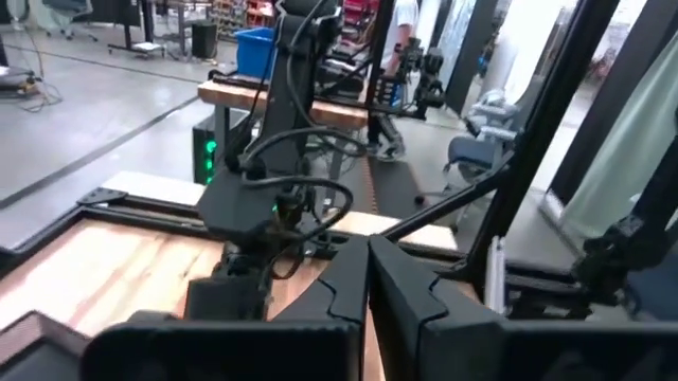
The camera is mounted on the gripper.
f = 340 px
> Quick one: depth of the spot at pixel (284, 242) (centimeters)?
37.8 cm
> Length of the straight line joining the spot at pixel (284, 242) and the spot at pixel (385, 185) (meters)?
2.359 m
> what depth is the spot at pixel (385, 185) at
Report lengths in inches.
106.3 in
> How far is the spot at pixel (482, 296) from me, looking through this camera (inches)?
24.1 in
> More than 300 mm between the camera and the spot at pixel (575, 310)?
Yes
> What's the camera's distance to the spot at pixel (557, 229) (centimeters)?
276.1 cm
